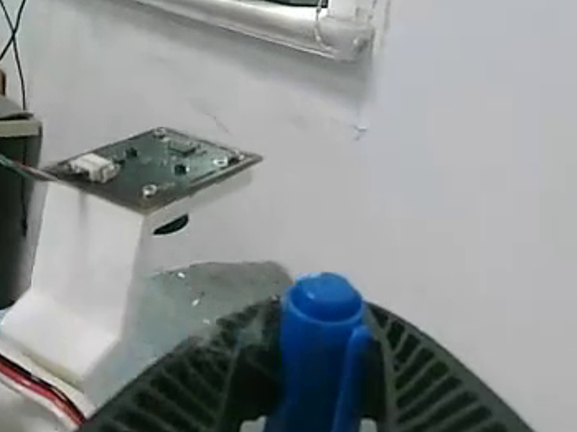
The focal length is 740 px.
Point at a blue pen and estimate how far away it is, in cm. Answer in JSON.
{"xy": [317, 383], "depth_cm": 11.9}
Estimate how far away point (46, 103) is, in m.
1.267
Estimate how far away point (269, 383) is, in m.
0.117
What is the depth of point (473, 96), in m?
0.608
